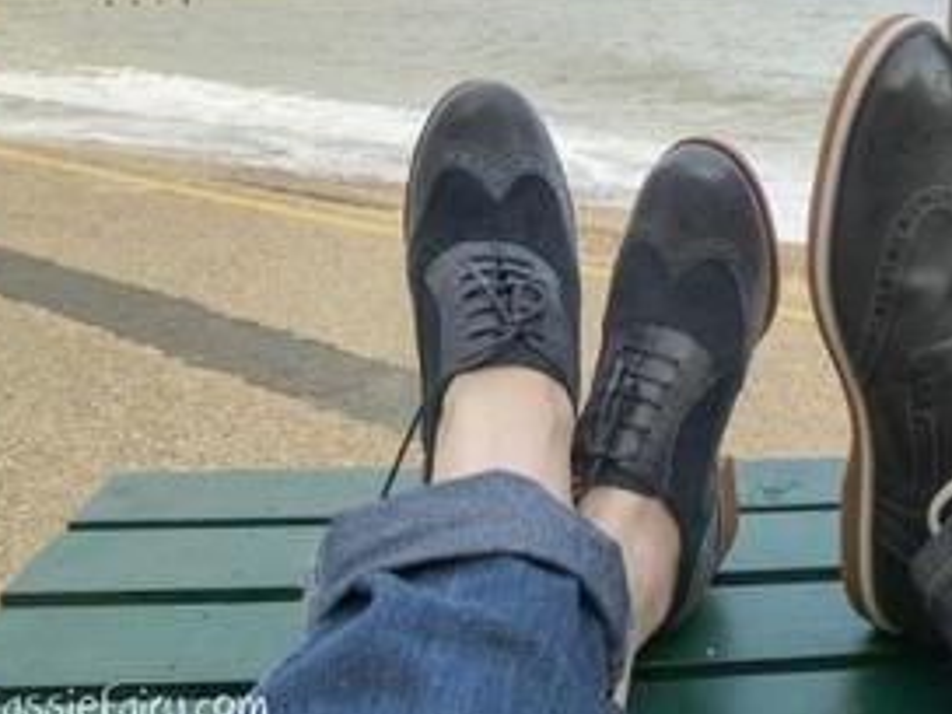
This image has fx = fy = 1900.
Query: For the log: distance between the blue suede brogue shoe at (908,306) and the spot at pixel (470,222)?
Result: My estimate is 27.0 centimetres.
Query: depth of the spot at pixel (463,225)
Result: About 100.6 centimetres from the camera.
Query: Can you tell how far the blue suede brogue shoe at (908,306) is from the camera?
Result: About 85.5 centimetres from the camera.
Query: How far does the spot at pixel (848,313) sit from the spot at pixel (50,596)?
Result: I'd say 36.4 centimetres.
Query: I'd like the distance from the camera to the spot at pixel (50,596).
Result: About 79.0 centimetres from the camera.
